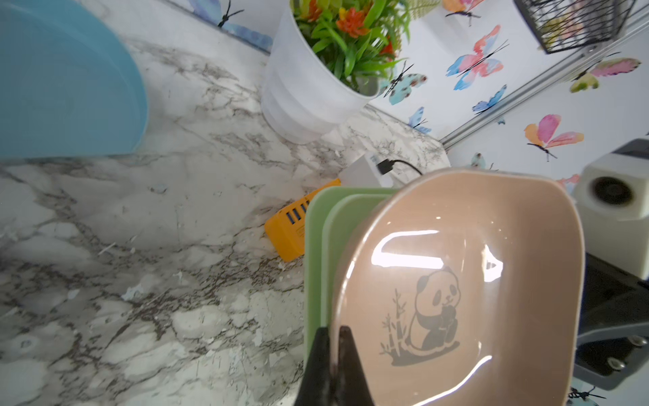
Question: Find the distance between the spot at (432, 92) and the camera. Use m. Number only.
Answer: 0.568

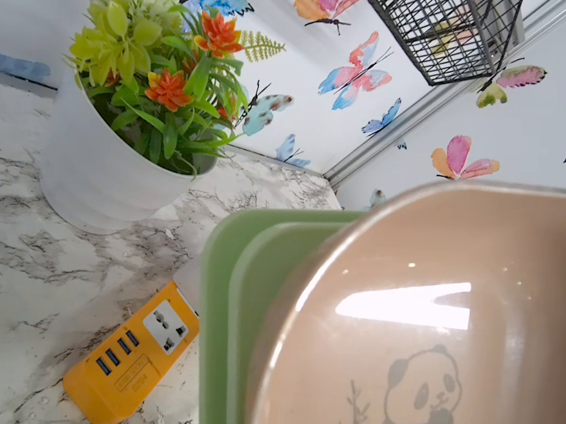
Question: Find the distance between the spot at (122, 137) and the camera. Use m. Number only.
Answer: 0.257

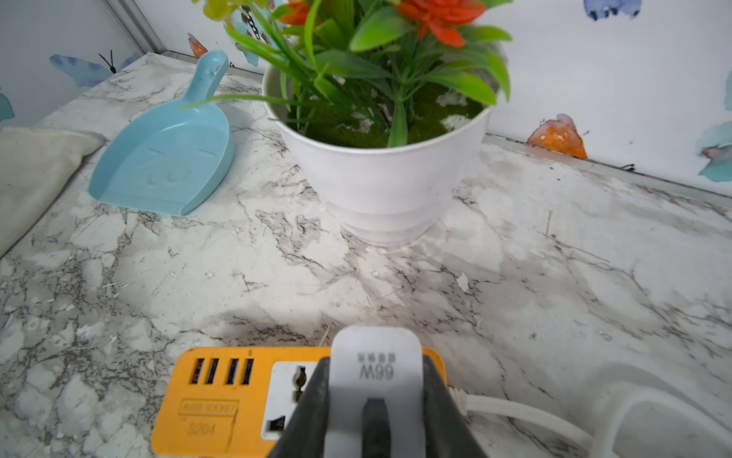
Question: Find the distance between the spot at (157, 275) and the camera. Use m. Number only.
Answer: 0.217

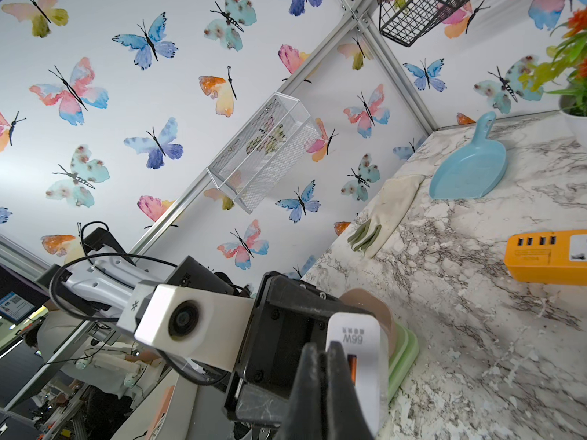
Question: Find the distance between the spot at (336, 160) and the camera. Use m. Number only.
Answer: 0.768

